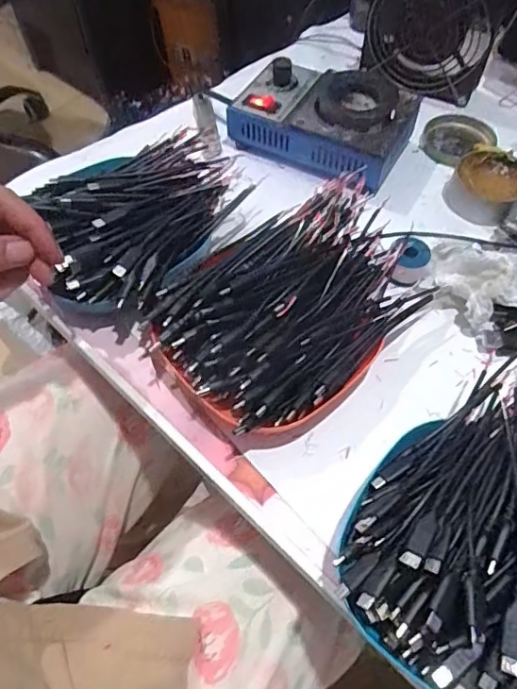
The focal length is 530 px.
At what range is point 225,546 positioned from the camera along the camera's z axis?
385mm

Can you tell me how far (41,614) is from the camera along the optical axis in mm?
382

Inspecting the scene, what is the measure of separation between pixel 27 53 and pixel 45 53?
0.144ft

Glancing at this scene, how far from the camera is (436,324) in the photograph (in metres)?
0.395

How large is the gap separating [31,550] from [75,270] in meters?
0.198

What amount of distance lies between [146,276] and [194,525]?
0.197 meters

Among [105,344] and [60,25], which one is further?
[60,25]

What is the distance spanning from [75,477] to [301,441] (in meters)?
0.199

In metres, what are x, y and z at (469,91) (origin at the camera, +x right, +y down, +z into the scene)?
(0.212, -0.254, 0.536)

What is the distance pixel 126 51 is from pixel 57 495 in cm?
135.1

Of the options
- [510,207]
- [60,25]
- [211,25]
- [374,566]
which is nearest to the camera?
[374,566]

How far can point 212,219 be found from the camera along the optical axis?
15.93 inches

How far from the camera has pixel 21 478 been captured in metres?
0.412

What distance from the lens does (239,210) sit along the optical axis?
1.477 feet

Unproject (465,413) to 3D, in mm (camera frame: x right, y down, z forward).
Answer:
(122, 41, 313)

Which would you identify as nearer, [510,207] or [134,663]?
[134,663]

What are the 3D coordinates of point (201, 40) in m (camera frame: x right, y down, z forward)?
(-0.128, -0.684, 1.200)

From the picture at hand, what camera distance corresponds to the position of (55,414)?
427mm

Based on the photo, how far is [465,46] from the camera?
1.673ft

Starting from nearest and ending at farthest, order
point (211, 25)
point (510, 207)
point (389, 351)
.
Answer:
1. point (389, 351)
2. point (510, 207)
3. point (211, 25)

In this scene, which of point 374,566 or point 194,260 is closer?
point 374,566

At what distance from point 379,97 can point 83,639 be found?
1.581ft

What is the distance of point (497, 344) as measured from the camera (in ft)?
1.231
